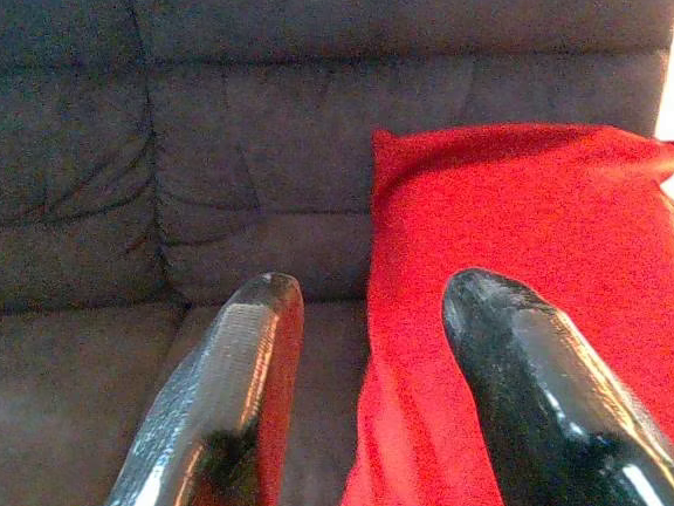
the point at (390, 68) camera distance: 54.9 cm
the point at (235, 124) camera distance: 56.0 cm
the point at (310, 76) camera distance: 54.9 cm
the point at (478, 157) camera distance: 53.6 cm
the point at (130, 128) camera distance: 56.8 cm
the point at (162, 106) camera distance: 56.2 cm
